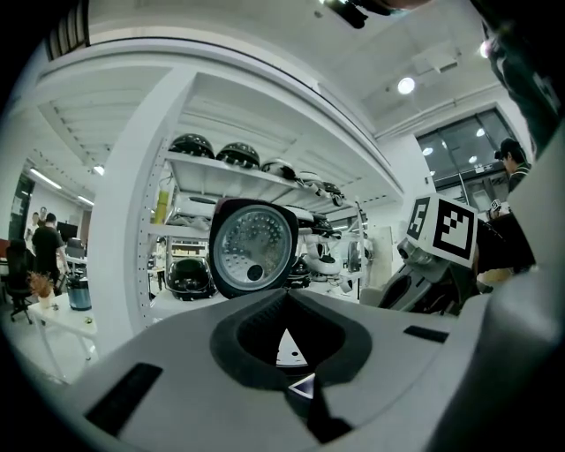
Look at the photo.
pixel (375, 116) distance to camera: 350 cm
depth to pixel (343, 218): 542 cm
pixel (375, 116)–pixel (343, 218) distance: 424 cm
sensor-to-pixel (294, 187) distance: 101 cm
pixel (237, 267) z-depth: 32 cm
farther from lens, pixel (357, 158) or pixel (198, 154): pixel (357, 158)
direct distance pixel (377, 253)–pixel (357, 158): 317 cm
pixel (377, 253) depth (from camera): 359 cm
